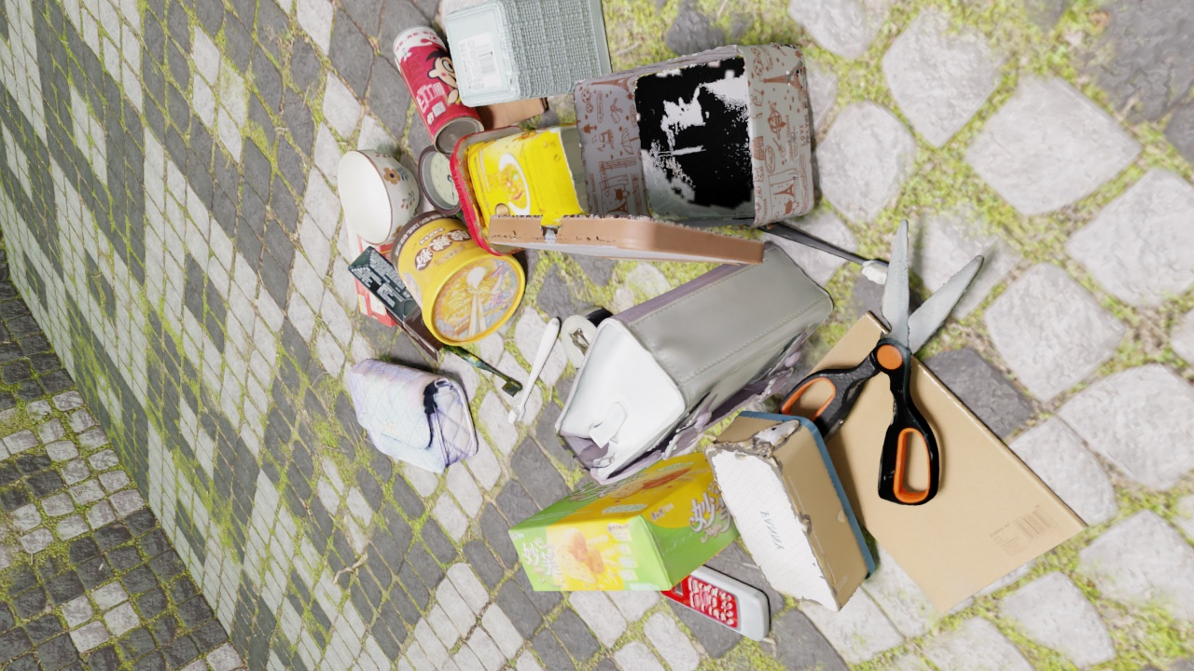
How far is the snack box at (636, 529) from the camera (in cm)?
81.4
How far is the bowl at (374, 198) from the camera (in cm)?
102.0
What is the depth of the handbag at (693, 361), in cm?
66.6
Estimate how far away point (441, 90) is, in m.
0.84
